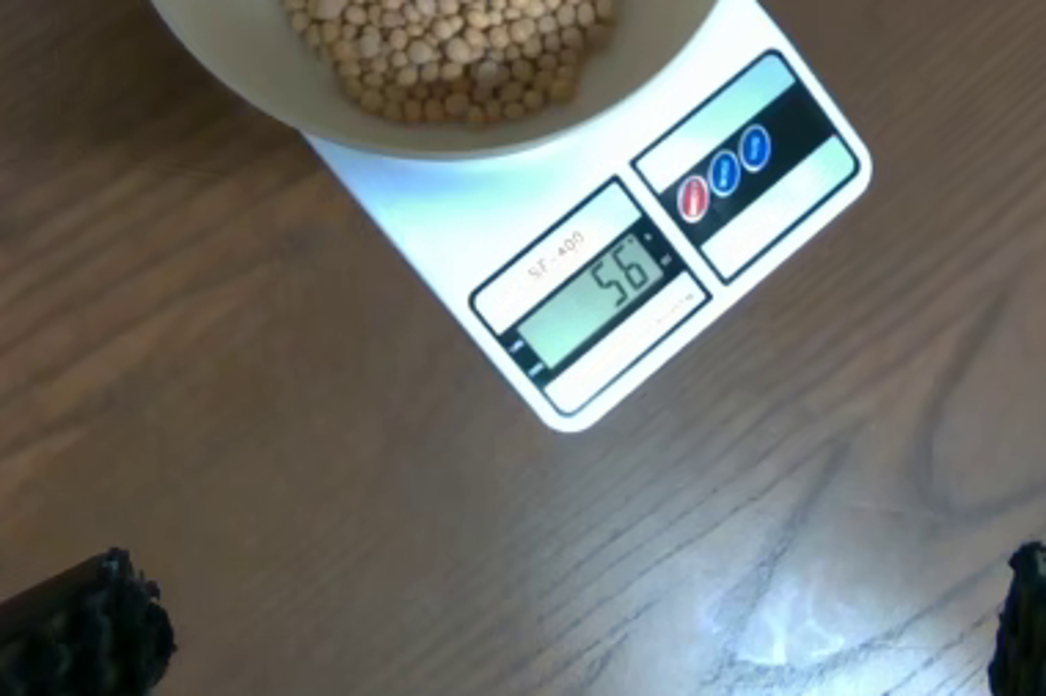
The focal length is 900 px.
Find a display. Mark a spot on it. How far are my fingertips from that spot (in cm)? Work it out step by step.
Where the fingertips would meet: pixel (579, 619), depth ≈ 9.5 cm
Display: pixel (620, 276), depth ≈ 31.1 cm
Forward = object depth − fingertip depth = 31.1 − 9.5 = 21.6 cm
Right of the fingertips ≈ 1.2 cm
Down from the fingertips ≈ -4.3 cm
Straight-line distance = √(forward² + right² + down²) = √(21.6² + 1.2² + (-4.3)²) = 22.1 cm
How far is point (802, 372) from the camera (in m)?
0.331
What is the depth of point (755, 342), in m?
0.330
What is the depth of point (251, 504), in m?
0.311
